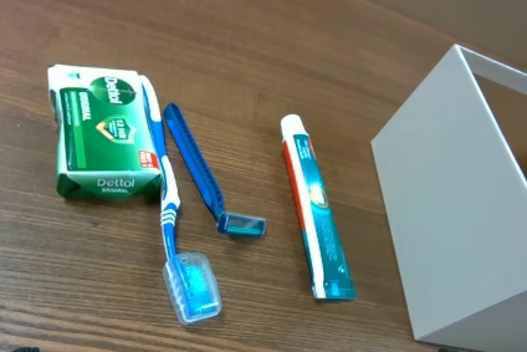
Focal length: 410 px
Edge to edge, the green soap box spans 0.049 m.
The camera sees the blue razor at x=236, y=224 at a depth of 0.245 m.
